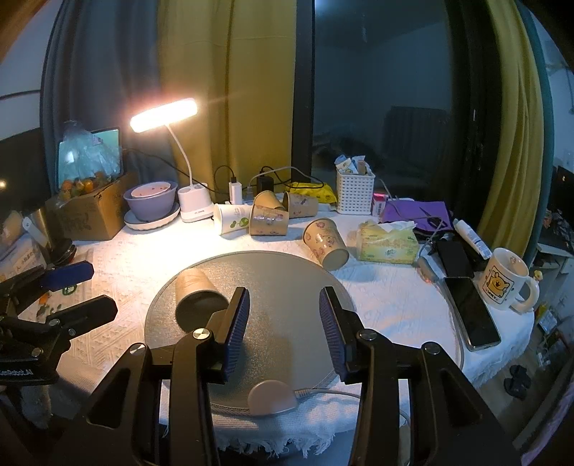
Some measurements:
Question: If the image is given a quarter turn clockwise, would the lamp end up above or below the patterned cup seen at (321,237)?
Answer: above

Question: Camera's view: is leftward or rightward the way to push the lamp so it ends up touching the patterned cup?
Answer: rightward

